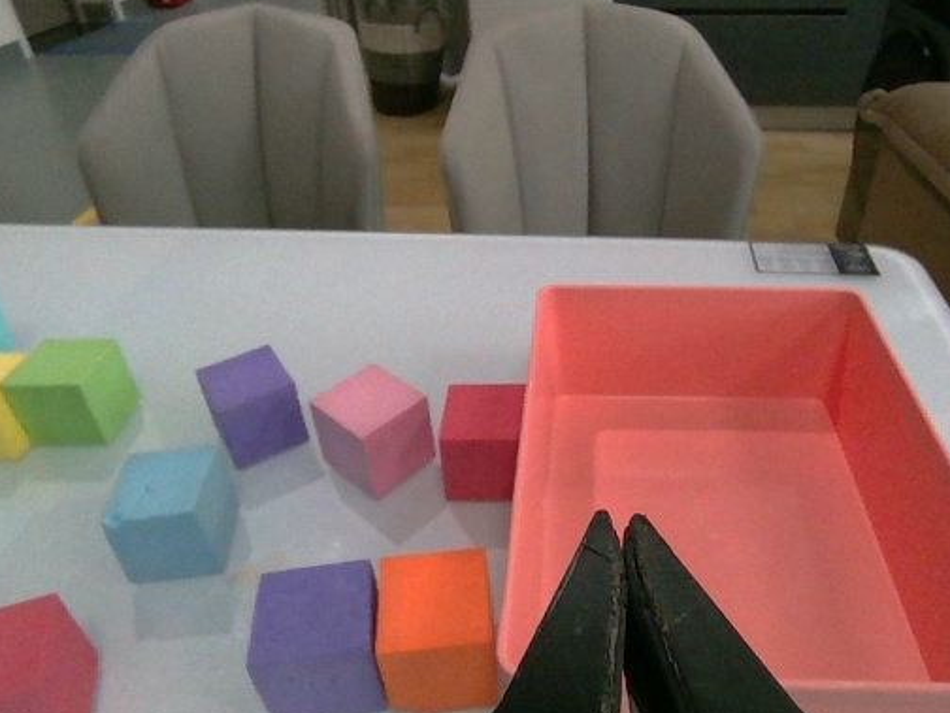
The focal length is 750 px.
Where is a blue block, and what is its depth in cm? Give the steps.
Location: (174, 504)
Edge pixels: (104, 521), (235, 508)
Size in the image = √((235 - 104)² + (521 - 508)²) = 132 px
True size ≈ 8.1 cm
Depth = focal length × true size / size in the image = 750 × 8.1 / 132 = 46.0 cm
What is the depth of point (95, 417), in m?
0.569
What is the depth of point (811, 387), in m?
0.616
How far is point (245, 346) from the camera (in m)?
0.697
